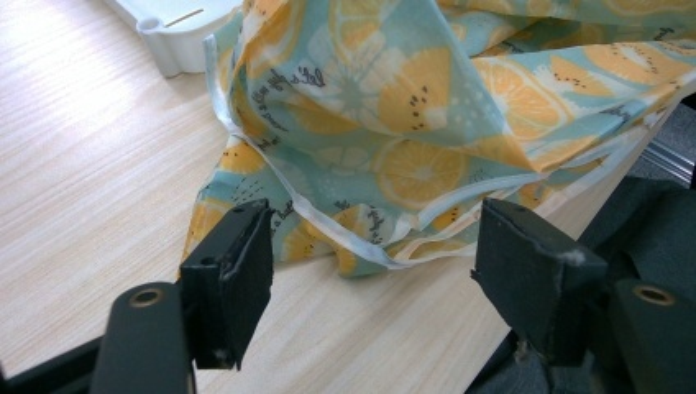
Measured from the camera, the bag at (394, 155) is 0.163 m away.
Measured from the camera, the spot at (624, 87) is 0.149 m away.
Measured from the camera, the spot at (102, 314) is 0.166 m away.
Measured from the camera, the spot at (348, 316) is 0.170 m away.
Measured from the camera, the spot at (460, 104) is 0.096 m away.
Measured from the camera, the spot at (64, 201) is 0.197 m away.
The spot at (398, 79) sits 0.100 m from the camera.
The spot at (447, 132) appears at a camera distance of 0.101 m.
